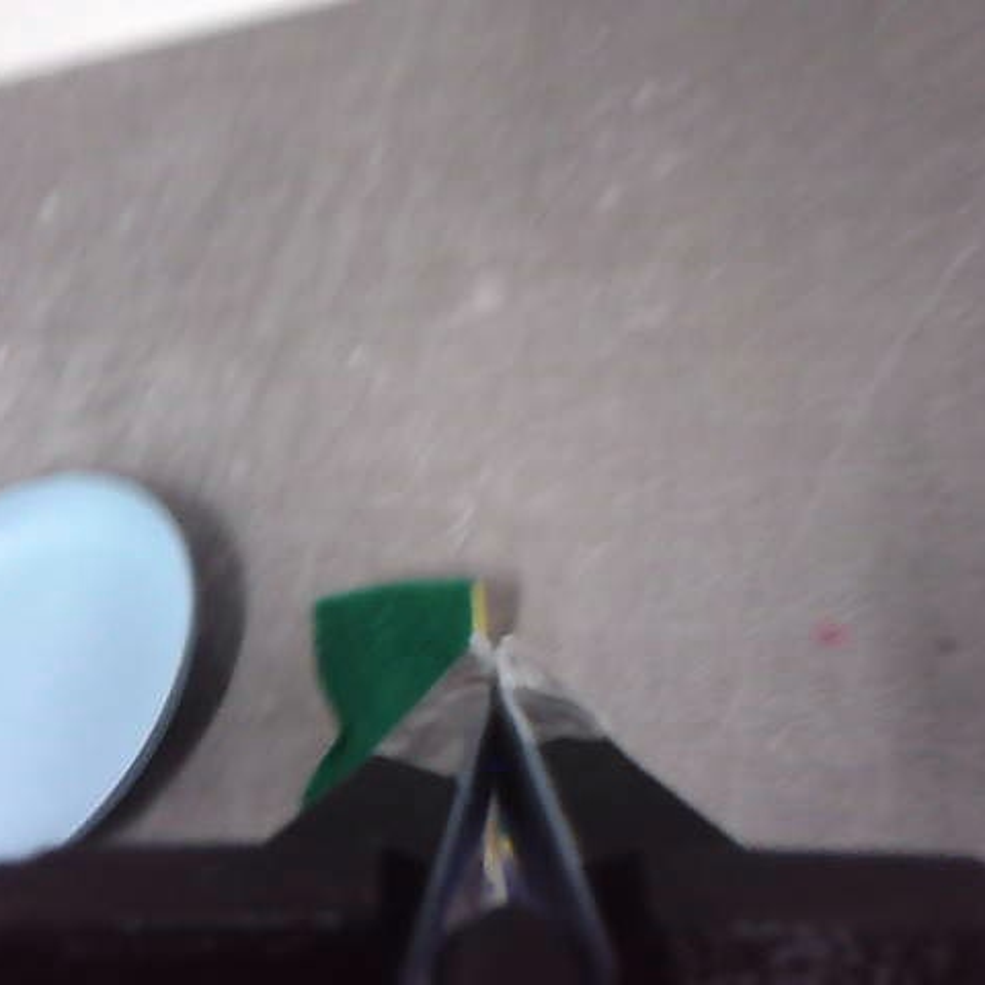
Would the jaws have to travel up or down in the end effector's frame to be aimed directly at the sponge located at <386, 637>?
Down.
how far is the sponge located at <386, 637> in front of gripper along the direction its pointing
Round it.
19 centimeters.
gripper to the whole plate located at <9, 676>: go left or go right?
Left.
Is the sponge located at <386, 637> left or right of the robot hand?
Left.
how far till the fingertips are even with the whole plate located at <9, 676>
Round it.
26 centimeters.
